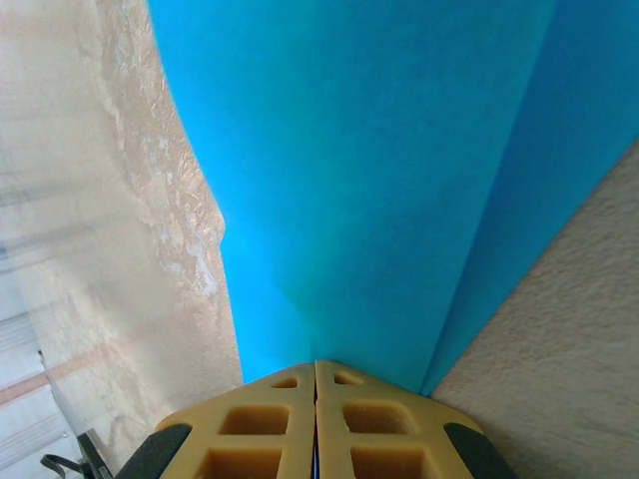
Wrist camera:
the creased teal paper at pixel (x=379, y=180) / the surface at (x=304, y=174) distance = 18mm.
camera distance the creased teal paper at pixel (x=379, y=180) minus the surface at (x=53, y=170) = -152mm.
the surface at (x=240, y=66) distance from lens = 81mm.
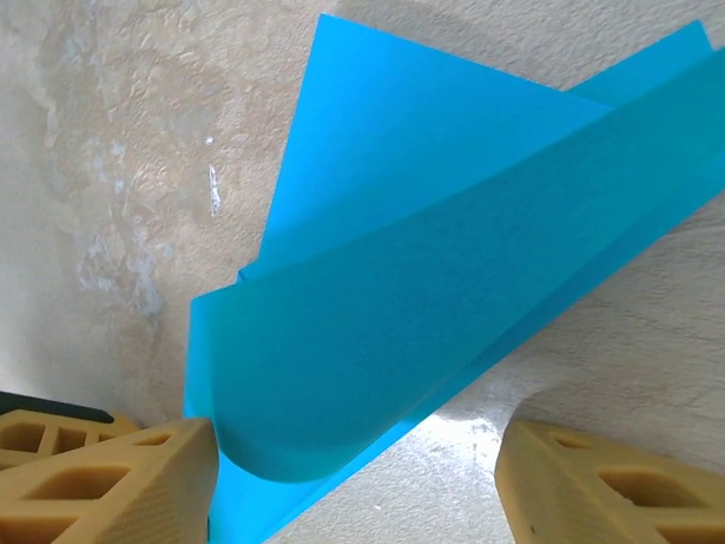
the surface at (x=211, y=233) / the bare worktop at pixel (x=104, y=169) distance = 45mm.
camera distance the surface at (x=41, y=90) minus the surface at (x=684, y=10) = 75mm.
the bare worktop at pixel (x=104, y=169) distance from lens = 134mm.
